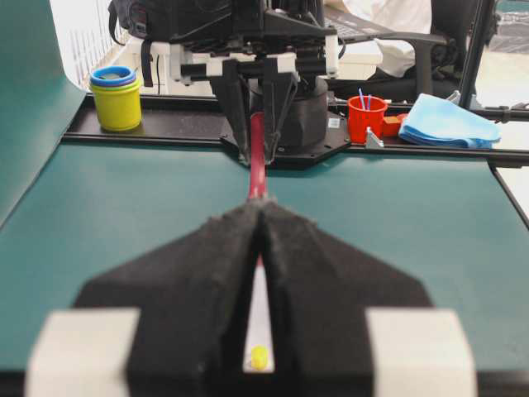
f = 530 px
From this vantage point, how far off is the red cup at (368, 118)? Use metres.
I'd estimate 0.809 metres.
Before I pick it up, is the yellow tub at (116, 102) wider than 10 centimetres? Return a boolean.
false
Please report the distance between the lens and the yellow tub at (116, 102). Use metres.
I'd say 0.788 metres.
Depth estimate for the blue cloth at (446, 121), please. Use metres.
I'd say 0.857 metres.
